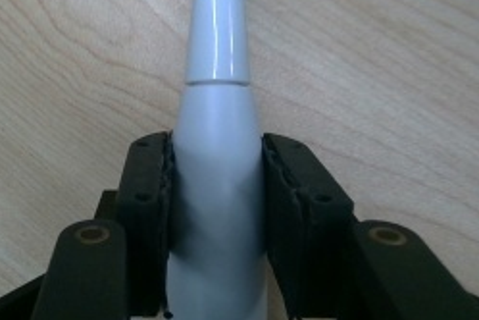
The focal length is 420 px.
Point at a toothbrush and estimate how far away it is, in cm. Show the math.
Position in the image: (216, 276)
Endpoints: (174, 140), (258, 140)
Size in the image = 258 - 174 = 84 px
True size ≈ 1.8 cm
Depth = focal length · true size / size in the image = 420 · 1.8 / 84 = 9.0 cm
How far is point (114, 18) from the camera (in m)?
0.123
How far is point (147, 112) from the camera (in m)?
0.121
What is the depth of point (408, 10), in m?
0.112
